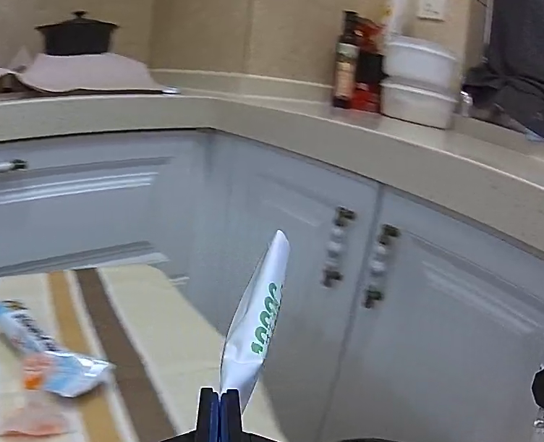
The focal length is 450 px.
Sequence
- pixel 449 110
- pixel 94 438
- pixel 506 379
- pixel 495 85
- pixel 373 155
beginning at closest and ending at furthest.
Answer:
pixel 94 438 < pixel 506 379 < pixel 373 155 < pixel 495 85 < pixel 449 110

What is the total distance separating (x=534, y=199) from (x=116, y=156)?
24.84 inches

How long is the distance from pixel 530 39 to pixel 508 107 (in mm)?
238

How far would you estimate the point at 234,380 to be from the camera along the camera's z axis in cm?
12.7

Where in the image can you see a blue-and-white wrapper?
(51,352)

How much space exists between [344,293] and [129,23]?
102.7 cm

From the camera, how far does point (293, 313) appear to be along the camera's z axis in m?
0.729

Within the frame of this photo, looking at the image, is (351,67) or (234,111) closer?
(234,111)

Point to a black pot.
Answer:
(77, 35)

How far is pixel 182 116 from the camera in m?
0.772

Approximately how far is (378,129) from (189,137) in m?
0.373

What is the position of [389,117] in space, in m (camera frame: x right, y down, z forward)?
(0.263, -0.235, 0.958)

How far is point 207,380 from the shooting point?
32.3 centimetres

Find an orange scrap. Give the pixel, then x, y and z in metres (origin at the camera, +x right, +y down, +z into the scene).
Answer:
(31, 422), at (-0.161, 0.132, 0.246)

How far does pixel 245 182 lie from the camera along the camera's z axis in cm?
78.7

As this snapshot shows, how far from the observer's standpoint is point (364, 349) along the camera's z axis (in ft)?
2.023

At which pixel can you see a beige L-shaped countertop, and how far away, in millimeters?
[291,115], 645 millimeters

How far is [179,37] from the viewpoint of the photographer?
3.669 ft

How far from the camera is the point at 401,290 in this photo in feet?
1.839

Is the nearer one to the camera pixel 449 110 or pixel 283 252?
pixel 283 252

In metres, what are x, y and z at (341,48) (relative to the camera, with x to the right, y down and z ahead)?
(0.163, -0.393, 0.956)
